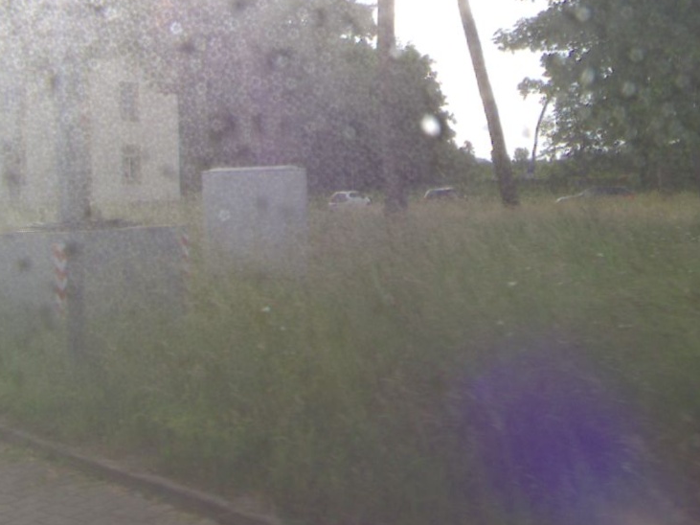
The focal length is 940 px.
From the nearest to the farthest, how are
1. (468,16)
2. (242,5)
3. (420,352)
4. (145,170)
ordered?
(420,352) < (242,5) < (468,16) < (145,170)

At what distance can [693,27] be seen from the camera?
53.8 feet

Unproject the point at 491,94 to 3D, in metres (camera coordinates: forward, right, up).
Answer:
(32.29, 4.92, 5.59)

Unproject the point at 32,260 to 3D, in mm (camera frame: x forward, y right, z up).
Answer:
(7426, -2498, 22)

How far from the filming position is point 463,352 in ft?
14.7

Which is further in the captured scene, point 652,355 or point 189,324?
point 189,324

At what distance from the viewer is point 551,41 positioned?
18395 millimetres

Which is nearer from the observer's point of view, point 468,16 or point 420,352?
point 420,352

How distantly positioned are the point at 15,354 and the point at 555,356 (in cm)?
403

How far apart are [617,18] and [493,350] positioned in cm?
1352

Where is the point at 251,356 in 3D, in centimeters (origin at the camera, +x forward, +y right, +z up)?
(522, -54, -50)

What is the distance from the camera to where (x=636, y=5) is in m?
16.5

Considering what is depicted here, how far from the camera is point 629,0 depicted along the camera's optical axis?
1650 cm

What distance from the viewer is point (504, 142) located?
32245 millimetres

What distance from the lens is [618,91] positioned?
17502mm

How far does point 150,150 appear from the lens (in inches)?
2214

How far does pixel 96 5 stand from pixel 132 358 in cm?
338

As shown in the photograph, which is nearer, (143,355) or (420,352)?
(420,352)

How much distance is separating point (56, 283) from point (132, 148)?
49592 millimetres

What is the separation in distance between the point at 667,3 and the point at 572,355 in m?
13.4

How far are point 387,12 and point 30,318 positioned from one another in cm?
1376

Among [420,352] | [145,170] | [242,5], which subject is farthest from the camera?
[145,170]

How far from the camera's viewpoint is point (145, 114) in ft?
183
